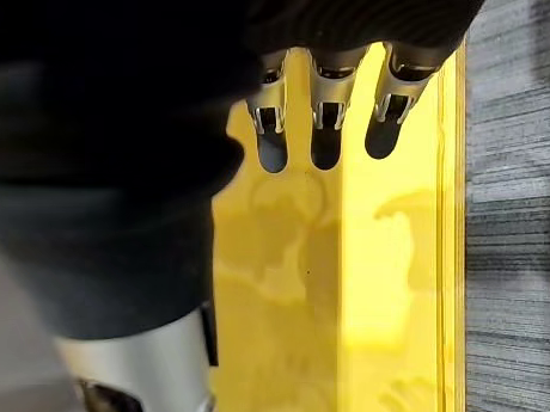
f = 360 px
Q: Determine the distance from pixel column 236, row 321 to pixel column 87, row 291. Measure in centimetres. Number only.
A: 49.7
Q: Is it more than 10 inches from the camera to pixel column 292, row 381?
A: Yes
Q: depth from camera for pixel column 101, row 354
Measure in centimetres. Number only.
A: 6.8
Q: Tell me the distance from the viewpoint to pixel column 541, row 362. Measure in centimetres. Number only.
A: 47.9
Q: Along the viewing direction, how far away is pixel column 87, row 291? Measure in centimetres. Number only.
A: 6.2
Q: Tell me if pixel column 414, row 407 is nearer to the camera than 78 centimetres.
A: Yes
